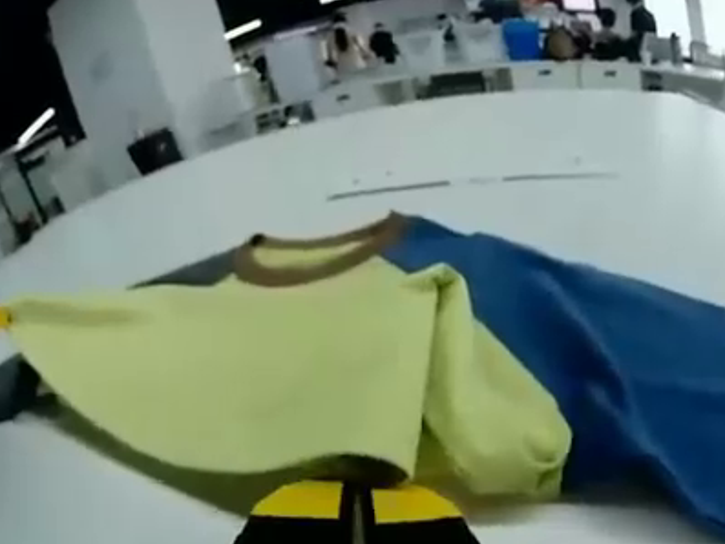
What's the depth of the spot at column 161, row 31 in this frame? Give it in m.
2.159 metres.
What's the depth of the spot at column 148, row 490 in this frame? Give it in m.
0.133 metres.
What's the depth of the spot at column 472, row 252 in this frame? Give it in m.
0.227 metres.
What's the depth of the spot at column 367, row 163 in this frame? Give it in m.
0.471 metres.
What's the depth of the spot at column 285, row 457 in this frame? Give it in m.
0.115 metres.
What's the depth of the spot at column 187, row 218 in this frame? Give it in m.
0.498 metres.
